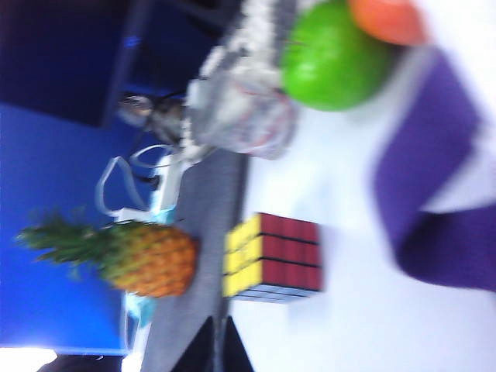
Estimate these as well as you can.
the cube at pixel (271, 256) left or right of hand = Right.
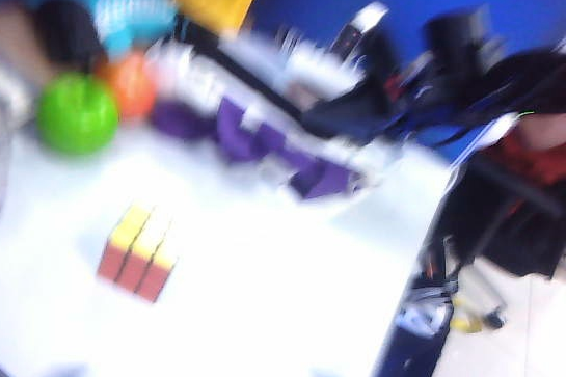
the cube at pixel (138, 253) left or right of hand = Left.
